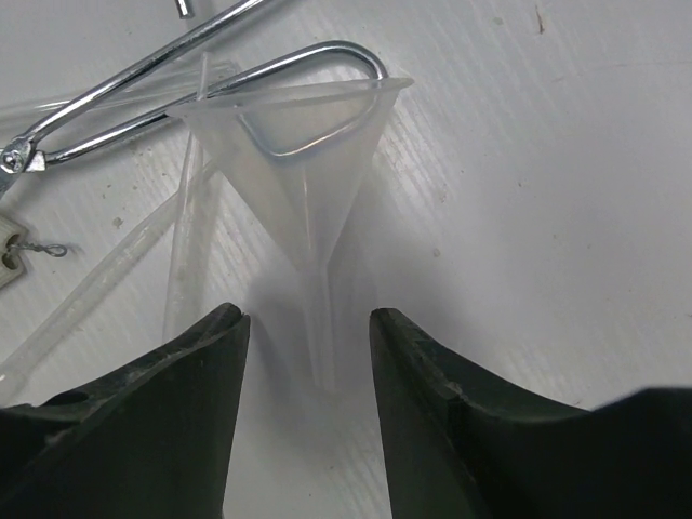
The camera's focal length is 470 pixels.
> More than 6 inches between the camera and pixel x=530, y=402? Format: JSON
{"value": false}
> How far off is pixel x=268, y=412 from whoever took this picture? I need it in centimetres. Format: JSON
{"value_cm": 16.7}
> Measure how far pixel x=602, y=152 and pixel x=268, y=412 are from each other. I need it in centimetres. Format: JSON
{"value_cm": 14.2}
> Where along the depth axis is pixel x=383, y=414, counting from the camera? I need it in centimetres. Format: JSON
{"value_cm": 12.8}
